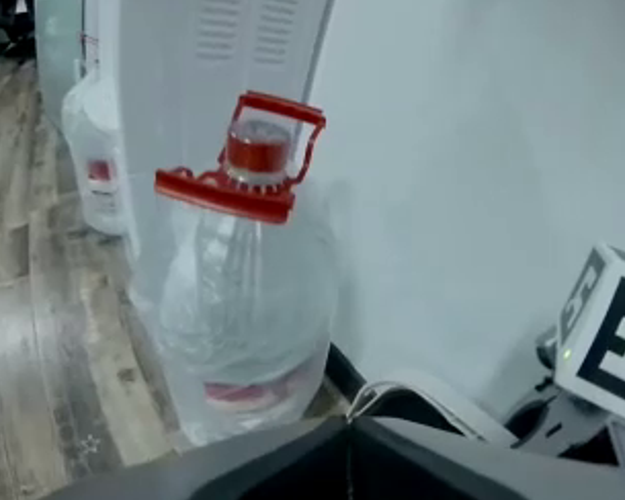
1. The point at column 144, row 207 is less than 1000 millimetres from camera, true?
yep
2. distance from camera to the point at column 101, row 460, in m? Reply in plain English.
In this image, the depth of the point at column 101, row 460 is roughly 0.437 metres.
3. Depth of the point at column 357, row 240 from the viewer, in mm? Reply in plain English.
The depth of the point at column 357, row 240 is 487 millimetres.
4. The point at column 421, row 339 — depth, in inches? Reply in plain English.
The point at column 421, row 339 has a depth from the camera of 17.2 inches.
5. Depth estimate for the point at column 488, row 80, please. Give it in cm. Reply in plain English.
Relative to the camera, the point at column 488, row 80 sits at a depth of 26.7 centimetres.
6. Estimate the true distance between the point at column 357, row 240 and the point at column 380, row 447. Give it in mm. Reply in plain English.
Going straight from the point at column 357, row 240 to the point at column 380, row 447 covers 413 millimetres.
